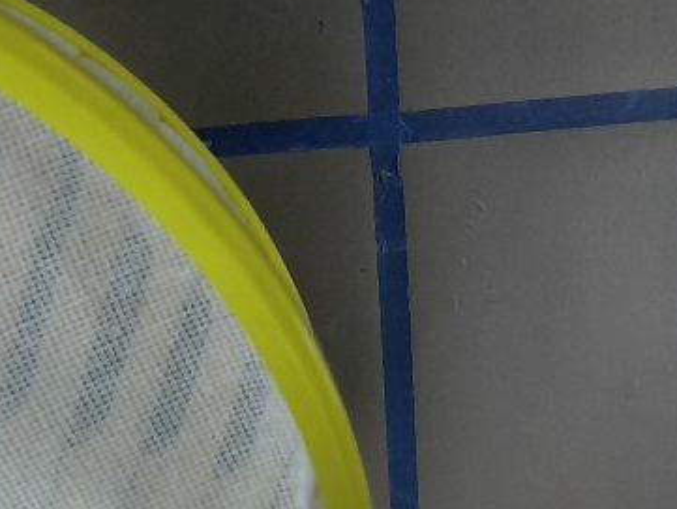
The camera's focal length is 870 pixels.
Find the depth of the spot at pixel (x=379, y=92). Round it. 0.27 m
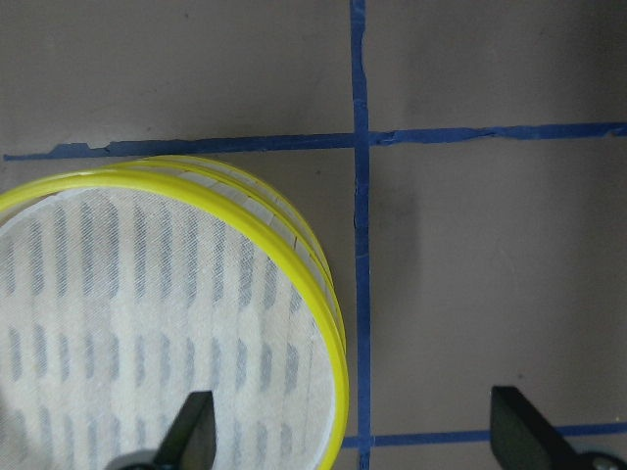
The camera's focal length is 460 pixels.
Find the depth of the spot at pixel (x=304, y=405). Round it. 0.26 m
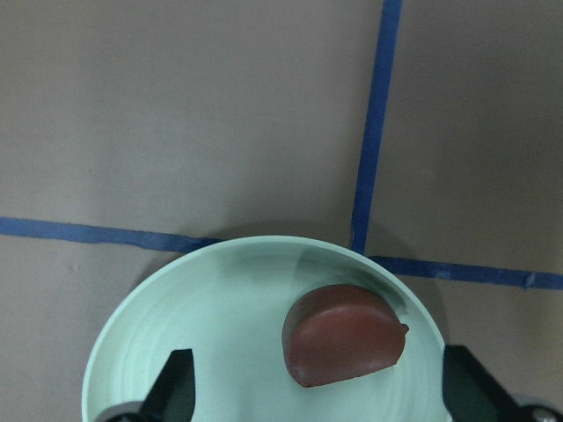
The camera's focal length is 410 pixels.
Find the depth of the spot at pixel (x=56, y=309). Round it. 0.23 m
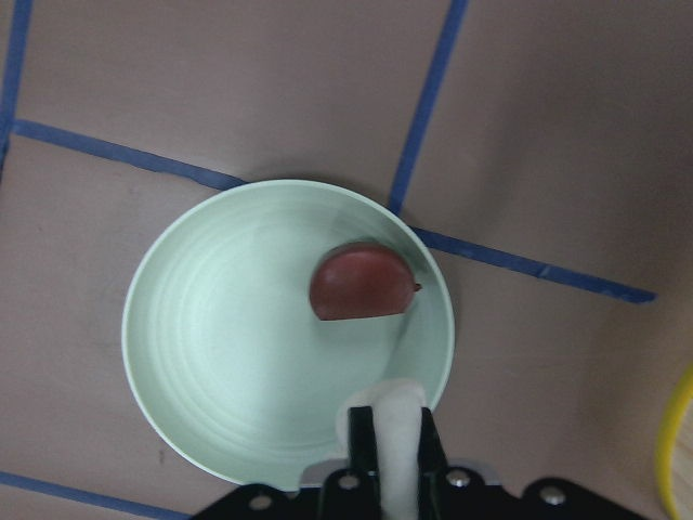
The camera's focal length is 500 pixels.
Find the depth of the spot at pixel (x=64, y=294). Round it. 0.32 m
